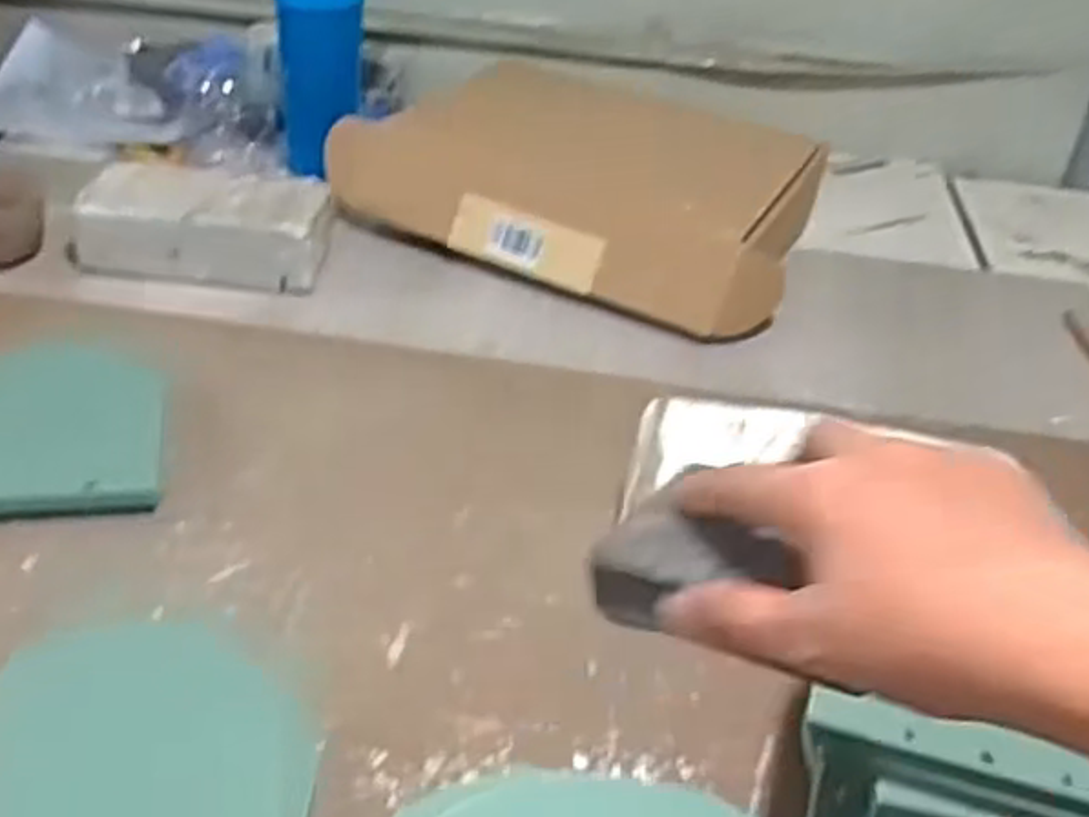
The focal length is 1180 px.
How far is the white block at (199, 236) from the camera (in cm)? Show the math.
Edge pixels: (72, 211), (328, 239)
Physical span ≈ 22.6 cm
Span in the image = √((328 − 72)² + (239 − 211)²) = 258 px
Distance = focal length × physical span / span in the image = 1180 × 22.6 / 258 = 103.4 cm
